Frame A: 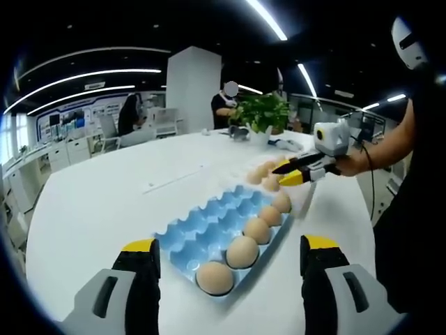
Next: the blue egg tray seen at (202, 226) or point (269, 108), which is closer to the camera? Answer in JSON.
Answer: {"estimate": "blue egg tray seen at (202, 226)"}
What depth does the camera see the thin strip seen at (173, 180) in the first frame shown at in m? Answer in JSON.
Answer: {"estimate_m": 0.427}
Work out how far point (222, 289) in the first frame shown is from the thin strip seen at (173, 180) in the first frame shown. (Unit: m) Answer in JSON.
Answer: {"estimate_m": 0.355}
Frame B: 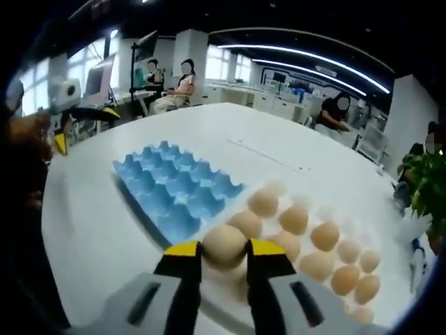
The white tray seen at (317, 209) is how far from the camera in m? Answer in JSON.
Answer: {"estimate_m": 0.200}
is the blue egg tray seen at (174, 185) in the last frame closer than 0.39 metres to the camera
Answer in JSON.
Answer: {"estimate": true}
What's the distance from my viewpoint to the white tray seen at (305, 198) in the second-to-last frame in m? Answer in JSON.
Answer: {"estimate_m": 0.362}
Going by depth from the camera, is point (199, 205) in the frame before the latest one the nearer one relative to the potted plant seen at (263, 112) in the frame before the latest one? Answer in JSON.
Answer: {"estimate": true}
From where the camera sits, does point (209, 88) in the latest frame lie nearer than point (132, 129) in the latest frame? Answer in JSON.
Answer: {"estimate": false}
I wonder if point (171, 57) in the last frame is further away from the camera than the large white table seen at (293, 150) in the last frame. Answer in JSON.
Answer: {"estimate": true}
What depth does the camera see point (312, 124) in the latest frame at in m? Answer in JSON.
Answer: {"estimate_m": 1.708}
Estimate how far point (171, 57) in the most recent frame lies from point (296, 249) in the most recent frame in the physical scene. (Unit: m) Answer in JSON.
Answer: {"estimate_m": 5.292}
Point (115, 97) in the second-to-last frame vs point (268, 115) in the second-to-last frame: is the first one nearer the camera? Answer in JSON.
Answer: {"estimate": false}
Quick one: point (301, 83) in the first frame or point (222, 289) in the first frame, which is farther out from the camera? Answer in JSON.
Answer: {"estimate": "point (301, 83) in the first frame"}
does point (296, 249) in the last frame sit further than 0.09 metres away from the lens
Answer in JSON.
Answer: {"estimate": true}
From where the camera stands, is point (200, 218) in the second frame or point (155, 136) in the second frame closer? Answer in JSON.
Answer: {"estimate": "point (200, 218) in the second frame"}
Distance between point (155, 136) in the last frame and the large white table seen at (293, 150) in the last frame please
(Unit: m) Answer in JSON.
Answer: {"estimate_m": 0.460}
